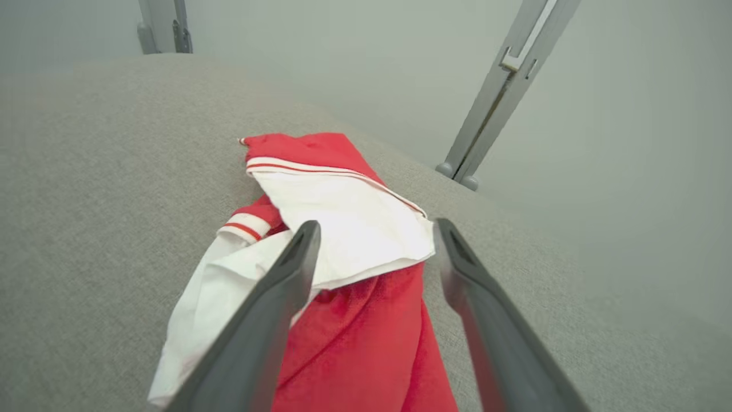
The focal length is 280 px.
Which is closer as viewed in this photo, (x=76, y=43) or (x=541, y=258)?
(x=541, y=258)

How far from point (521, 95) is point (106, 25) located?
3.778 feet

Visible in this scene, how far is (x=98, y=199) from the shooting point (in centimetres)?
22.6

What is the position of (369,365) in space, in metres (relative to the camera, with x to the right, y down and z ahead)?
(0.003, 0.086, 0.152)

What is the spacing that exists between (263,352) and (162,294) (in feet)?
0.56

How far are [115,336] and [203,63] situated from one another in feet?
1.51

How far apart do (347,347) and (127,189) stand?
0.762 ft

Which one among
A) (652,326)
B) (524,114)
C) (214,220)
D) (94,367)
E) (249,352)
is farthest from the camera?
(524,114)

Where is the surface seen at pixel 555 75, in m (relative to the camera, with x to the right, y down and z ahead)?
(0.344, -0.235, 0.497)

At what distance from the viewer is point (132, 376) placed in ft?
0.51

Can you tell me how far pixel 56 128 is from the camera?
275mm

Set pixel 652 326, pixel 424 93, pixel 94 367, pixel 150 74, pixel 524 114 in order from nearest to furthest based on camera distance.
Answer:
1. pixel 94 367
2. pixel 652 326
3. pixel 150 74
4. pixel 524 114
5. pixel 424 93

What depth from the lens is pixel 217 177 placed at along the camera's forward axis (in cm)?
27.1

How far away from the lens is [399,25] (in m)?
0.59

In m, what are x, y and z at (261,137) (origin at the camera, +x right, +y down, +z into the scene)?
(-0.095, -0.062, 0.257)

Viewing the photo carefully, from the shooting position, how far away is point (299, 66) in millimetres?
784

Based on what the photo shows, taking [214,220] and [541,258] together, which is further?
[541,258]

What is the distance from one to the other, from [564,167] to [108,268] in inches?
27.57

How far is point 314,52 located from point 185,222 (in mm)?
655

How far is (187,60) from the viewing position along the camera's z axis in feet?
1.53

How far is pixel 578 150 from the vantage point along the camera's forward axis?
1.749ft

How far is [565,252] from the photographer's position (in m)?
0.34

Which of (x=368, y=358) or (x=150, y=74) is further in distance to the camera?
(x=150, y=74)
